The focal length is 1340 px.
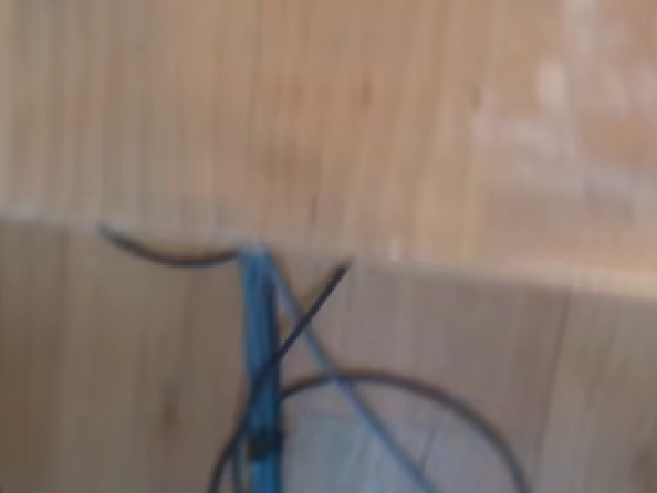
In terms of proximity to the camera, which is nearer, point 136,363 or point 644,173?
point 644,173

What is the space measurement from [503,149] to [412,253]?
0.03 metres

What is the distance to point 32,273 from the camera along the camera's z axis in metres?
0.33

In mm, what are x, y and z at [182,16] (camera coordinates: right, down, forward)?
(-26, -42, 246)

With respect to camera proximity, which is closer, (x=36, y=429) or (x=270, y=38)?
(x=270, y=38)

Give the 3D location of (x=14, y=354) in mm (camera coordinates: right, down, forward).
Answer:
(-77, 26, 335)

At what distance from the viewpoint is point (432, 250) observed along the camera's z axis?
0.838 feet

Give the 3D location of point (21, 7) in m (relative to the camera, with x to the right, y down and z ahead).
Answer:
(-0.056, -0.043, 0.248)

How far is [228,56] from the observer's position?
0.811 feet

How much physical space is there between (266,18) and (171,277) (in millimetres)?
97

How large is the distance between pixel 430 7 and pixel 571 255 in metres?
0.05

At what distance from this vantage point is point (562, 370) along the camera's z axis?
1.052 feet

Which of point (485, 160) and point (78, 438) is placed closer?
point (485, 160)

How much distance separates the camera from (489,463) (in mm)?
327

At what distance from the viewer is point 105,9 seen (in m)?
0.25

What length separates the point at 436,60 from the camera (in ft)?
0.80

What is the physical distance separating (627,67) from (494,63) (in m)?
0.02

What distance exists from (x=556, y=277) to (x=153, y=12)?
0.09 metres

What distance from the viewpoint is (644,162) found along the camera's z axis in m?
0.25

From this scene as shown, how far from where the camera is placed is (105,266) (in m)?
0.33
